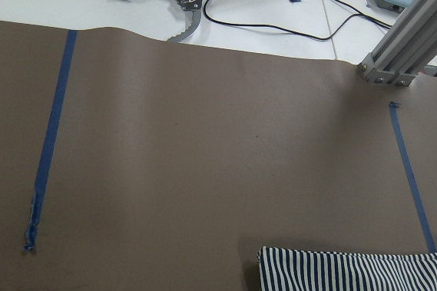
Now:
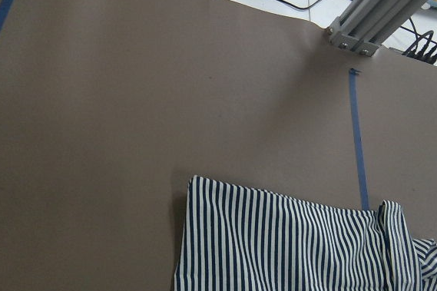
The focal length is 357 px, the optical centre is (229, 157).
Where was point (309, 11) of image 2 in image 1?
[332, 41]
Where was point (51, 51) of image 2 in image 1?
[103, 138]
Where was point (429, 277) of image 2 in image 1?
out of view
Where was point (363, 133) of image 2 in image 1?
[415, 168]
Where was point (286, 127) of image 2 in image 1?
[338, 176]
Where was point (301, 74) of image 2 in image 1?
[343, 117]
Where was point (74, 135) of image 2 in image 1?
[139, 222]
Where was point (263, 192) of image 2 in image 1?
[333, 254]
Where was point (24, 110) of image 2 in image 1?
[89, 204]
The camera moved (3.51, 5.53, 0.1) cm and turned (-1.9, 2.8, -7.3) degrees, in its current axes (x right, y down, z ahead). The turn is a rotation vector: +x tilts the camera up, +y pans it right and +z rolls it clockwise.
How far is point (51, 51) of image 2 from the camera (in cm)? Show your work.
Same point in image 1: (103, 138)
Lens distortion: small
Corrected for the turn = (103, 138) rotated by (1.9, -2.8, 7.3) degrees = (87, 108)
Disparity in y = 108 - 51 = 57 px
Pixels from centre = 108 - 157 = -49 px
Depth = (focal length · move down - pixels from centre · move ahead) / disparity = (357 · 5.53 - (-49) · 0.1) / 57 = (1974.21 - (-4.9)) / 57 = 1979.11 / 57 = 34.7 cm
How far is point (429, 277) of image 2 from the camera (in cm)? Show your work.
Same point in image 1: out of view, so can't triangulate
Depth by eye ≈ 37.6 cm
